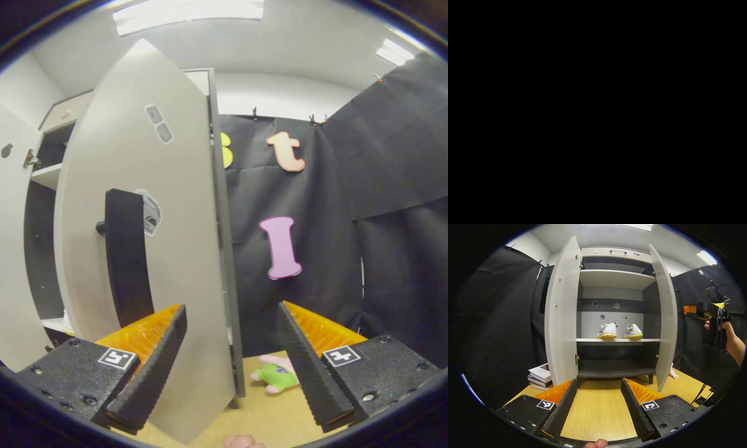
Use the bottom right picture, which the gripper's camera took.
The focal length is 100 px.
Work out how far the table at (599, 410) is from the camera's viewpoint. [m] 0.320m
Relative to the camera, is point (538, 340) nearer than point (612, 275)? nope
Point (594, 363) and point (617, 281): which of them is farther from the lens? point (594, 363)
